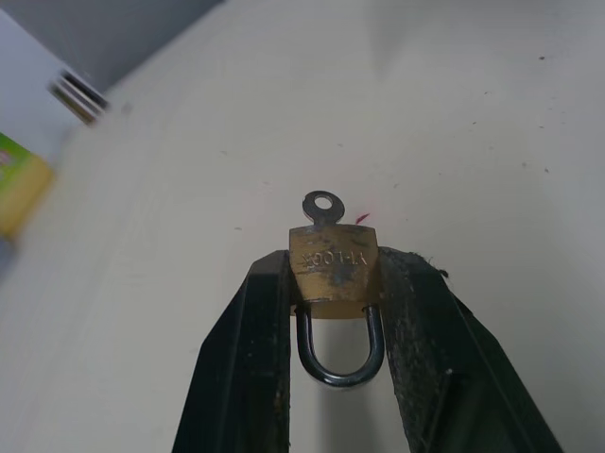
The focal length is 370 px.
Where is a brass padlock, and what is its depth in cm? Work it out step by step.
Pixel: (335, 268)
Edges: (296, 291), (380, 285)
Apparent size = sqrt((380 - 296)^2 + (291 - 285)^2) = 84 px
Physical size: about 2.0 cm
Distance = focal length * physical size / apparent size = 370 * 2.0 / 84 = 8.8 cm
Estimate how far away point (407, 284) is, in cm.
7.5
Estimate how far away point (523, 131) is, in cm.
12.5
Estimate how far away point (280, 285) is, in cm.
7.6
